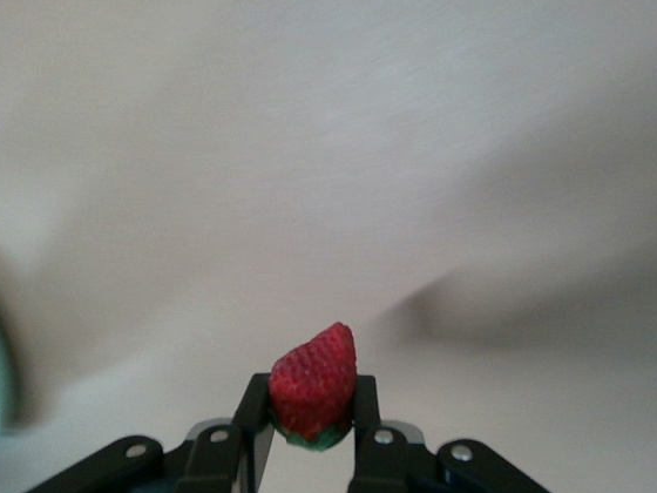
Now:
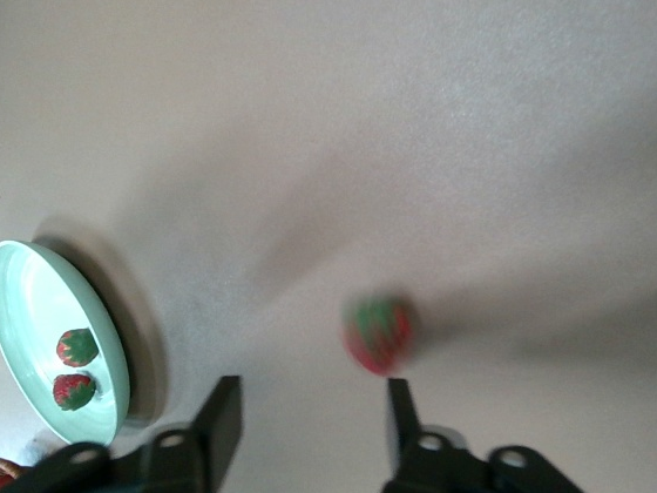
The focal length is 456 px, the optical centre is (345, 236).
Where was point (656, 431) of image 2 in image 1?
[495, 409]
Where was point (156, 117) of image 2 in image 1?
[48, 114]
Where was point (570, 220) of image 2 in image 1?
[429, 230]
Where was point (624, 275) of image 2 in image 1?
[471, 278]
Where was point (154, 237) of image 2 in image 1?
[42, 236]
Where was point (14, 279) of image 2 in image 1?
out of view
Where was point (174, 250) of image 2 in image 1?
[64, 250]
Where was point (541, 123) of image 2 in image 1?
[406, 147]
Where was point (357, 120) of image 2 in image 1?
[250, 132]
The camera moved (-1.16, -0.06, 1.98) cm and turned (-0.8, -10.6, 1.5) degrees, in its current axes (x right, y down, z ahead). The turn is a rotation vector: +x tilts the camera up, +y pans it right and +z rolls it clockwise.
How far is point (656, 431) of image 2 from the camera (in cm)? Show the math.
In image 1: (495, 409)
Lens distortion: small
Corrected for the turn = (495, 409) rotated by (0.8, 10.6, -1.5) degrees = (600, 411)
Shift in x = 600 - 656 = -56 px
Pixels from centre = 600 - 345 = 255 px
Depth = (focal length × move right - pixels from centre × move ahead) / shift = (456 × (-1.16) - 255 × 1.98) / (-56) = (-528.96 - 504.9) / (-56) = -1033.86 / (-56) = 18.5 cm
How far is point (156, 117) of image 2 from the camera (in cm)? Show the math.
In image 1: (48, 114)
Lens distortion: small
Corrected for the turn = (48, 114) rotated by (0.8, 10.6, -1.5) degrees = (153, 125)
Shift in y = 125 - 117 = 8 px, too small to triangulate
Estimated depth ≈ 27.7 cm
